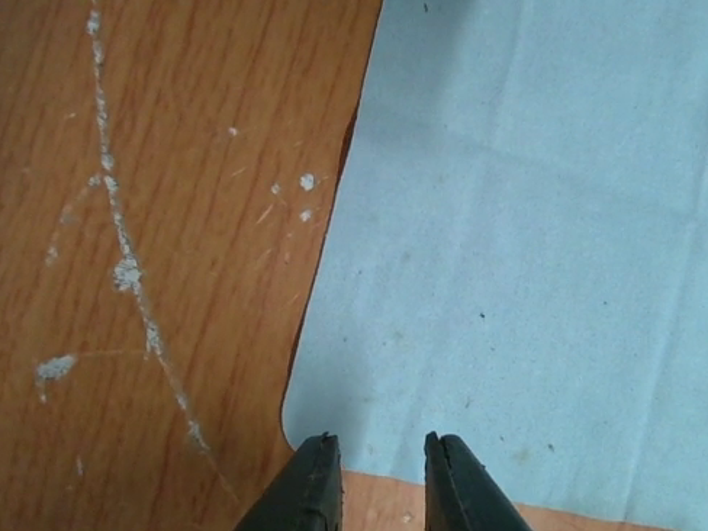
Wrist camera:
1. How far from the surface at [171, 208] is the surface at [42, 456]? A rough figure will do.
I'd say 2 inches.
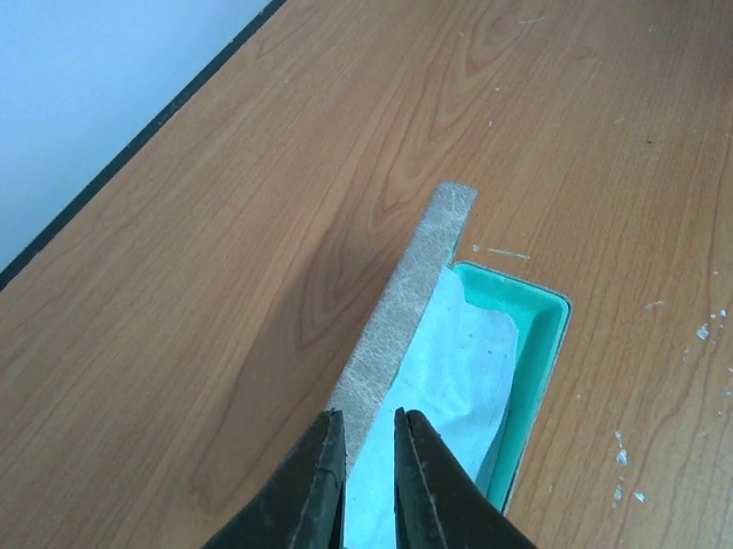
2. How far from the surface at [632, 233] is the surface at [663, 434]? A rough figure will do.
I'd say 4 inches.
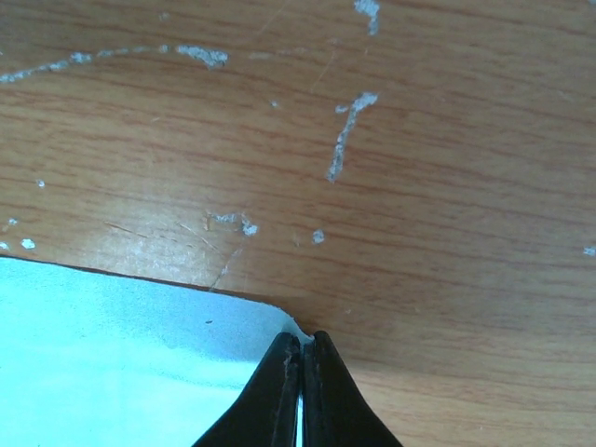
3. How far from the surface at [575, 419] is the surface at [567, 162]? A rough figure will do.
I'd say 3 inches.
